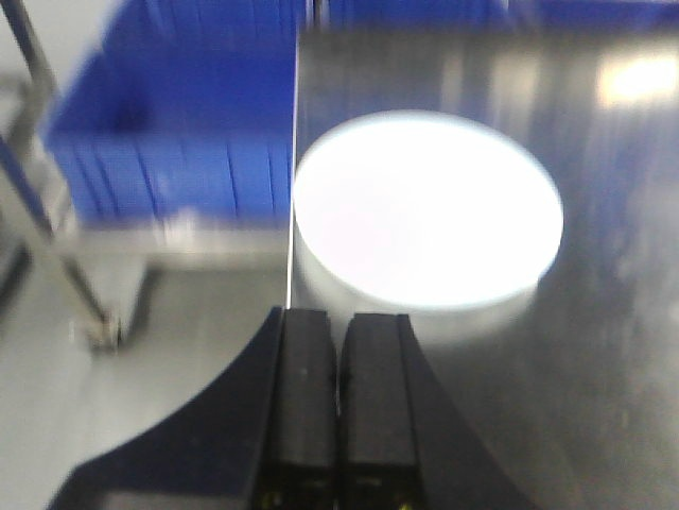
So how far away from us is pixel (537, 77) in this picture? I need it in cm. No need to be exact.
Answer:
49 centimetres
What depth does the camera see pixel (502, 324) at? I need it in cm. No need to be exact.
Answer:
31 centimetres
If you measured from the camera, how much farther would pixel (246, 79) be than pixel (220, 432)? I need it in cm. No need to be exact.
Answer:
106 centimetres
